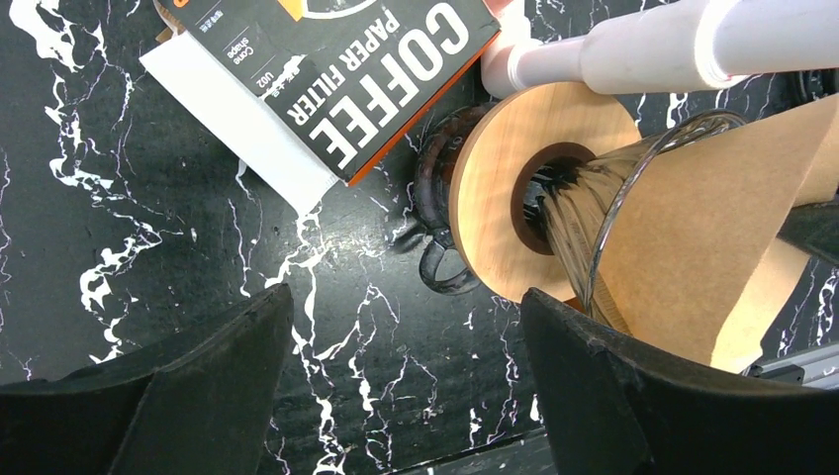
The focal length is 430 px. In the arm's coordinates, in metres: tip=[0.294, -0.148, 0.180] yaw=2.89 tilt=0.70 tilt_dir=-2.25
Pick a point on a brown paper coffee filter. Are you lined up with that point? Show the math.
Brown paper coffee filter: pixel (700, 272)
Going straight down, the gripper lands at: (330, 212)
Offset right in the image ≈ 0.086 m
Offset up in the image ≈ 0.011 m (measured parallel to the ground, though from here the point appears below the landing spot)
Image right, in the arm's axes = (cos(yaw), sin(yaw)) = (cos(2.89), sin(2.89)) = (-0.969, 0.249)
Image up, in the arm's axes = (-sin(yaw), cos(yaw)) = (-0.249, -0.969)
Move = offset right * image right + offset up * image up = 0.086 * (-0.969, 0.249) + 0.011 * (-0.249, -0.969) = (-0.086, 0.011) m
Goal = tip + move = (0.294, -0.148) + (-0.086, 0.011) = (0.208, -0.137) m
Length of the move = sqrt((-0.086)^2 + 0.011^2) = 0.087 m
Lined up (within 0.02 m)? 0.087 >= 0.02, so no
